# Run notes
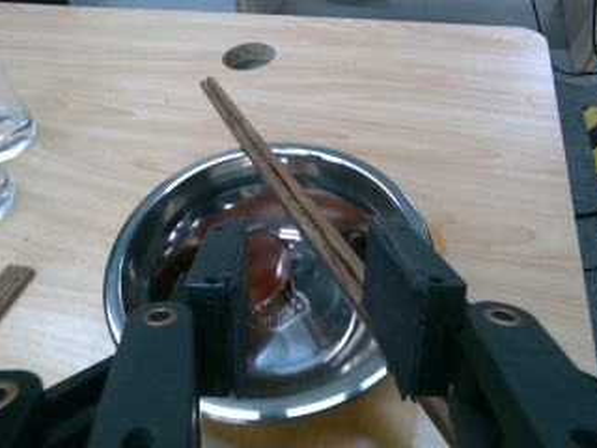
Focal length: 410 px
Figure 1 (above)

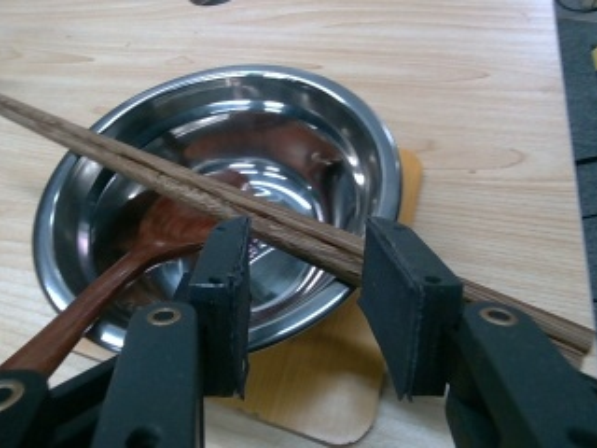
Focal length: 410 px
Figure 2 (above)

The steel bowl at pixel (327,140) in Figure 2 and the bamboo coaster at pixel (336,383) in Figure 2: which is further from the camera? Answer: The steel bowl.
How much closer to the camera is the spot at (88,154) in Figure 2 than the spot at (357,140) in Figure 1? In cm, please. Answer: 12.5 centimetres.
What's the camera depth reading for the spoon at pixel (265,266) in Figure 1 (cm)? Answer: 20.1 centimetres.
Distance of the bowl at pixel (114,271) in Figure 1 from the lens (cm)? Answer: 16.5 centimetres.
